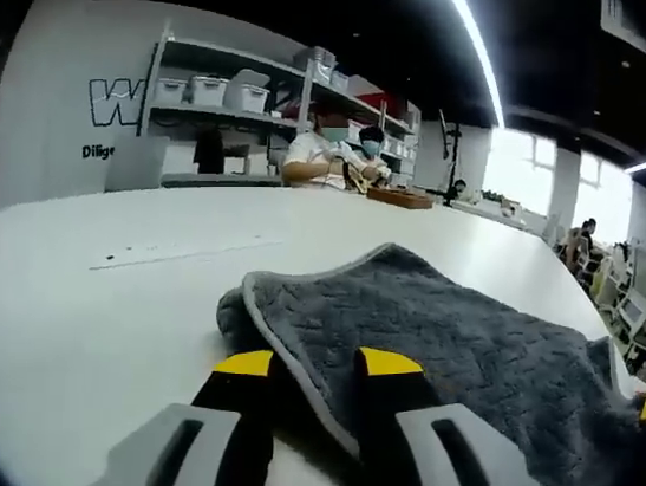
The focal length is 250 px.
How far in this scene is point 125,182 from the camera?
1171mm

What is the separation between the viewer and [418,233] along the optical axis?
23.44 inches

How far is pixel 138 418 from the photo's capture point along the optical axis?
2.98 inches

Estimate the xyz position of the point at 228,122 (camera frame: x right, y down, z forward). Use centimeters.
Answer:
(-98.7, -127.0, 228.3)

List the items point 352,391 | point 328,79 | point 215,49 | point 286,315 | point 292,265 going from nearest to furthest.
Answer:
point 352,391 → point 286,315 → point 292,265 → point 215,49 → point 328,79

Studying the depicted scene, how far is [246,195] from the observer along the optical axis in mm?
745

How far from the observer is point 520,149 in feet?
12.981

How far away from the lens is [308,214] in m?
0.592

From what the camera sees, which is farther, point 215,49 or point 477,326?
point 215,49

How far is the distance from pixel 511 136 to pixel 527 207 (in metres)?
1.611

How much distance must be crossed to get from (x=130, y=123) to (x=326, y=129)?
1804 millimetres

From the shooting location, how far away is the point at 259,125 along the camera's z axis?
8.190 feet

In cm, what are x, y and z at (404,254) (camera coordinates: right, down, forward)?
(9.2, 1.3, 27.3)

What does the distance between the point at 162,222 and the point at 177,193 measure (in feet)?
1.087

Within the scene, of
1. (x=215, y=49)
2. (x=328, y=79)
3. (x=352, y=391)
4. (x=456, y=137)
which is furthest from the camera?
(x=328, y=79)

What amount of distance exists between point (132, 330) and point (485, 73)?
12.285ft

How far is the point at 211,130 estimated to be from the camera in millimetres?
2060

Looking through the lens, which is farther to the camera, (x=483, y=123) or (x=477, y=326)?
(x=483, y=123)

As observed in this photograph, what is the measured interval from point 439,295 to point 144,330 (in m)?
0.260

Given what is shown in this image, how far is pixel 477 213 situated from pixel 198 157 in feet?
9.899

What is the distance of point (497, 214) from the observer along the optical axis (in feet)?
8.074

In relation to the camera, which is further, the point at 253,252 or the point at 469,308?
the point at 253,252

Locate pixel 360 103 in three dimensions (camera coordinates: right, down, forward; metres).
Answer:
(0.495, -1.777, 2.821)
